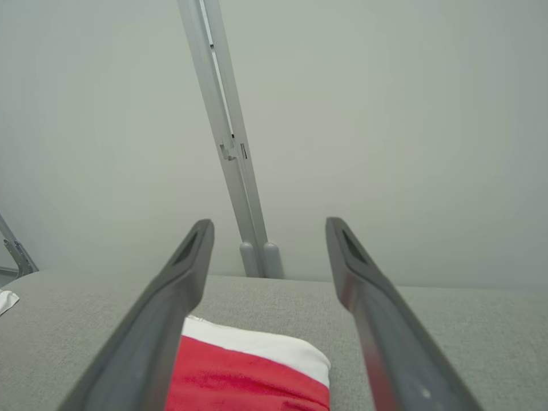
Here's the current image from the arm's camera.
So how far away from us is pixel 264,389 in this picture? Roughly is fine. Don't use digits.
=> Twenty-two centimetres
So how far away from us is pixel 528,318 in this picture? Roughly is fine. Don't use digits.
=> Thirty-one centimetres
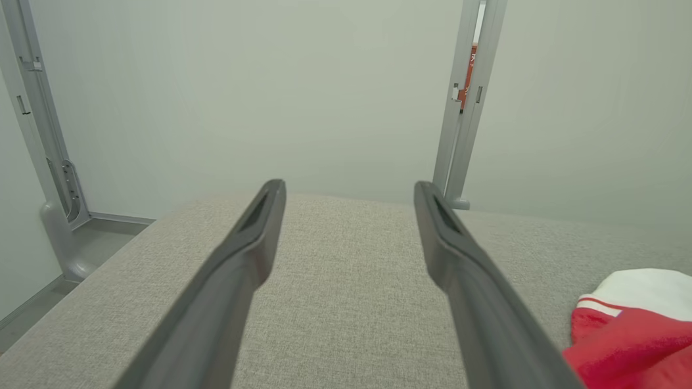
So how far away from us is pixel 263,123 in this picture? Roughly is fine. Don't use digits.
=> Seventy-five centimetres
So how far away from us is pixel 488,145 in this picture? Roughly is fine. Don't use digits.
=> Seventy-one centimetres
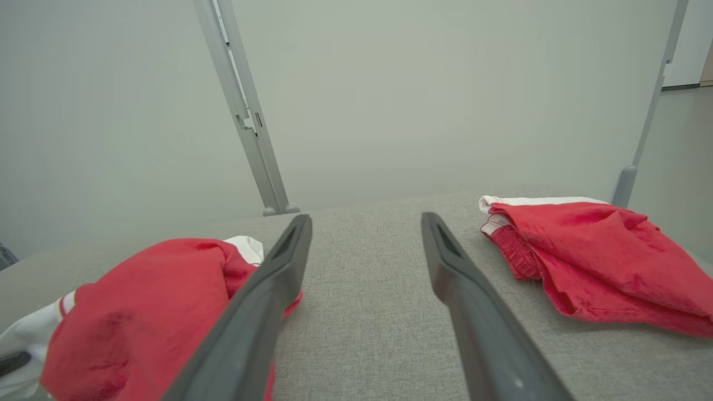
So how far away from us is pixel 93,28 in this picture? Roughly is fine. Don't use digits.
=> Sixty centimetres
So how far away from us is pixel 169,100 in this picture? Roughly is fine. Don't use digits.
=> Sixty-seven centimetres
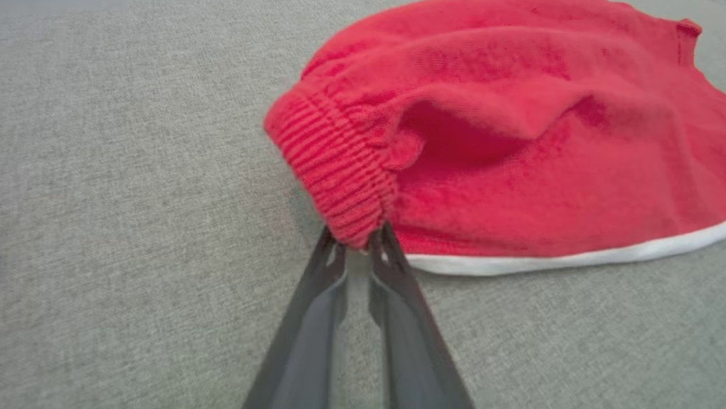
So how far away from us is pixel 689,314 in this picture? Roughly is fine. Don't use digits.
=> Fourteen centimetres
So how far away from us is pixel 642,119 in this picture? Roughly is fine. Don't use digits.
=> Fifteen centimetres
